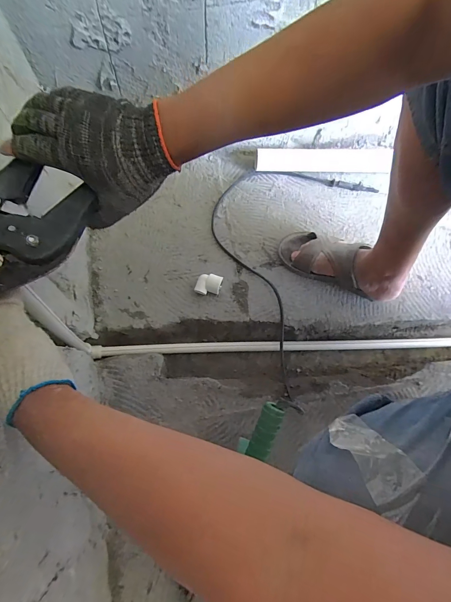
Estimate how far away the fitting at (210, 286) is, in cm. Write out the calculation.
Endpoints: (195, 285), (221, 285)
Real span ≈ 5.7 cm
Span in the image = 221 - 195 = 26 px
Focal length ≈ 320 px
Depth = focal length × real span / span in the image = 320 × 5.7 / 26 = 70.2 cm
